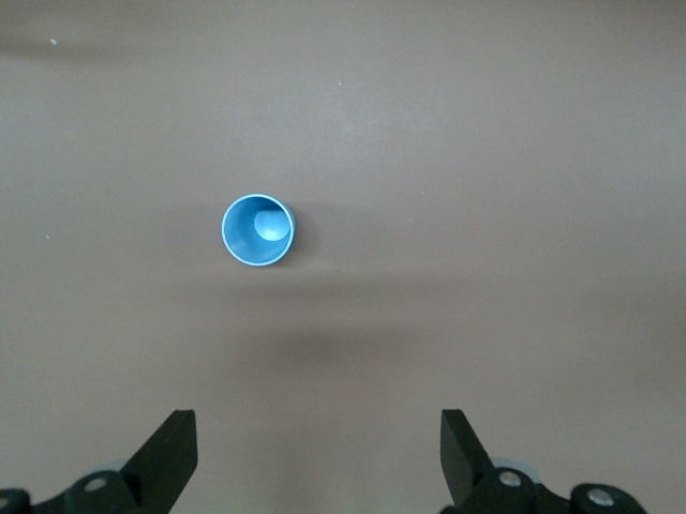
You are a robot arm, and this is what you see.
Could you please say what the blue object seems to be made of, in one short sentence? It seems to be made of plastic.
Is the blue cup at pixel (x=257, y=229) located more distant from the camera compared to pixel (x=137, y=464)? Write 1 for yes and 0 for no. 1
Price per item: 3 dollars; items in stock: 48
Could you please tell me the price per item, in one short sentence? The price per item is 3 dollars.
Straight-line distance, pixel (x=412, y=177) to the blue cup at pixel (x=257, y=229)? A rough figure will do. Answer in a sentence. From pixel (x=412, y=177) to the blue cup at pixel (x=257, y=229) it is 217 millimeters.
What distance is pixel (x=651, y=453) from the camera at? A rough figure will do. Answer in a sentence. The depth at pixel (x=651, y=453) is 639 millimeters.
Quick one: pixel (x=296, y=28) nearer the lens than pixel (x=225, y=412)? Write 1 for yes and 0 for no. 1
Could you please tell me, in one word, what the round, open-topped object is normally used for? Drinking
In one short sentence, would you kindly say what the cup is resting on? The cup is on a plain greyish-beige surface.
